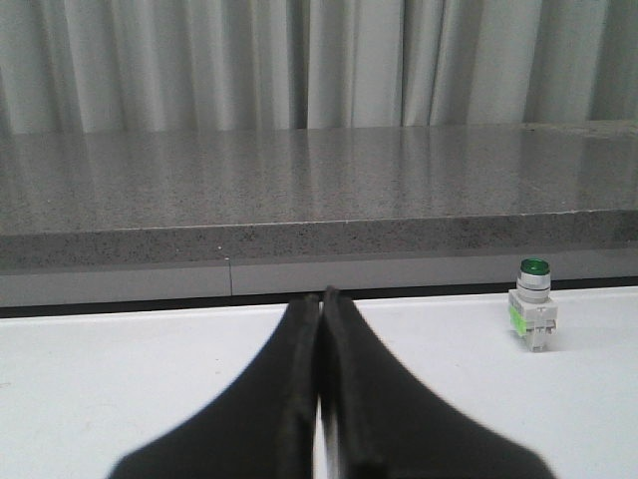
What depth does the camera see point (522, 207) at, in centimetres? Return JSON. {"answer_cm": 54.1}
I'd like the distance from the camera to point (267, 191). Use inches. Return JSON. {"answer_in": 24.8}
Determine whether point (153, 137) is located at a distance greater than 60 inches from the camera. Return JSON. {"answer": false}
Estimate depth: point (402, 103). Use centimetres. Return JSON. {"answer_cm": 111.0}
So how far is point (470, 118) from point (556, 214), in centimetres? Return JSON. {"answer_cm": 70.0}
